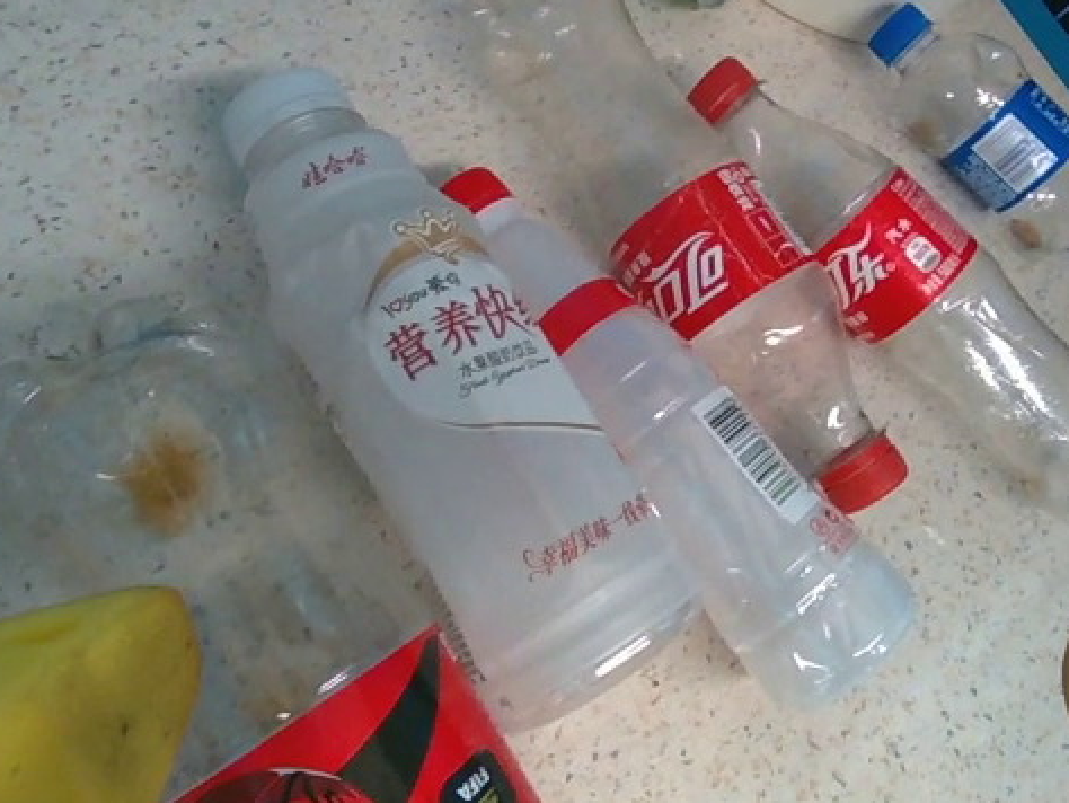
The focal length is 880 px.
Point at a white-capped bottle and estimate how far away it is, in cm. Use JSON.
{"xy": [436, 431], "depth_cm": 22.4}
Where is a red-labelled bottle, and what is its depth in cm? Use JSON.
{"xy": [348, 786], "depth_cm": 17.3}
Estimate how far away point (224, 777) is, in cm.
17.2
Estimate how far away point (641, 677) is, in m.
0.279
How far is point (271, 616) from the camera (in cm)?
24.3
